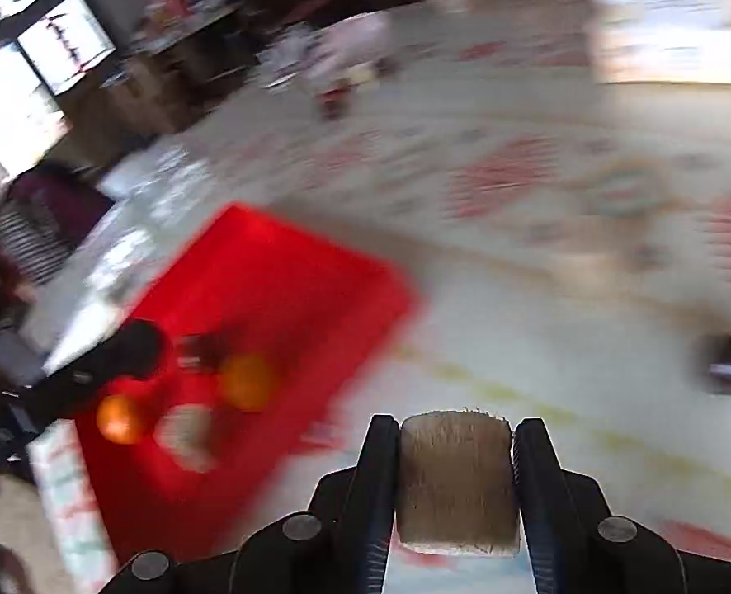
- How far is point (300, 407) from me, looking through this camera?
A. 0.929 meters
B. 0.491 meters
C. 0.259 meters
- C
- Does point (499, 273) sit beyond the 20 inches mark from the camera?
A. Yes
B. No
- B
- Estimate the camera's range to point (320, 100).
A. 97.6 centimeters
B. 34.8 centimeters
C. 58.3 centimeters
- C
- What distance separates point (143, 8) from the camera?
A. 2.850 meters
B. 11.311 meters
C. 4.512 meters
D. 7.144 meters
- C
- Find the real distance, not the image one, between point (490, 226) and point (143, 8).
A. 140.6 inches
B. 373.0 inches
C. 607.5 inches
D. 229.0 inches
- D
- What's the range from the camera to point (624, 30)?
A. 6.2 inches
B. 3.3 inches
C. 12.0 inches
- C
